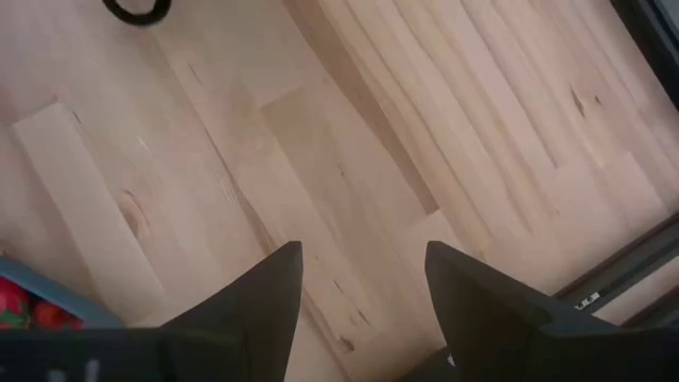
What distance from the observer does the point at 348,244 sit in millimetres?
288

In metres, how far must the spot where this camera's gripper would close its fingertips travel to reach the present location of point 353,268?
0.18

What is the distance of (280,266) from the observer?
8.4 cm

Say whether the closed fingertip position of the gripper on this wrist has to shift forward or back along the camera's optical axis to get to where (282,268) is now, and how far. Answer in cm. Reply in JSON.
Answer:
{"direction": "back", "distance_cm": 2.7}

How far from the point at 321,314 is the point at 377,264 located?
61 mm

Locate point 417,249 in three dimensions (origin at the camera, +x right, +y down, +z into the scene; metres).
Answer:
(0.069, 0.048, 0.292)

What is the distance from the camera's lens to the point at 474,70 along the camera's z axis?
0.31 meters

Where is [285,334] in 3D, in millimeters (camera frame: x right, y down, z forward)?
(-12, 34, 84)

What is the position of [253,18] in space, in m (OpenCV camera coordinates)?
(-0.073, -0.152, 0.298)

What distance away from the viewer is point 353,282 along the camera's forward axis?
286 mm

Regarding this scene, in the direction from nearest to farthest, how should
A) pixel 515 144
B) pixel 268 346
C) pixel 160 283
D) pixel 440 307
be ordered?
pixel 268 346
pixel 440 307
pixel 160 283
pixel 515 144

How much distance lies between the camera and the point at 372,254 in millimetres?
289

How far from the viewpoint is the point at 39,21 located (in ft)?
0.93

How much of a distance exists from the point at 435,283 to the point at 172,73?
28.4cm

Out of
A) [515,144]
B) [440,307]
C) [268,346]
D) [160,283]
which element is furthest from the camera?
[515,144]

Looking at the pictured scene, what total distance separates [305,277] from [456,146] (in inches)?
6.81

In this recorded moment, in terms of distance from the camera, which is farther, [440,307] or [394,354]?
[394,354]

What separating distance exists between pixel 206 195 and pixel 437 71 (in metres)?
0.23

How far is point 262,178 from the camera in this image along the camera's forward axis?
28.8 cm

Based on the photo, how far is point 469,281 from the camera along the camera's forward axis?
0.08m

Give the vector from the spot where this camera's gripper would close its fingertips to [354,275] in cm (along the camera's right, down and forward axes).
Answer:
(0.5, 5.0, 17.7)

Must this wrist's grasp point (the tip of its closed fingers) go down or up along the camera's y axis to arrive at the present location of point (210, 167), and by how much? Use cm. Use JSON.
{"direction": "up", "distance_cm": 4.0}

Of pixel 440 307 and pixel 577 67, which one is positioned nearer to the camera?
pixel 440 307

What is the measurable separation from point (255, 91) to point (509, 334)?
0.28 metres

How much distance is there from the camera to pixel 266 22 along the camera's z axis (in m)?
0.30

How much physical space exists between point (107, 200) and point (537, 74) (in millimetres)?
391
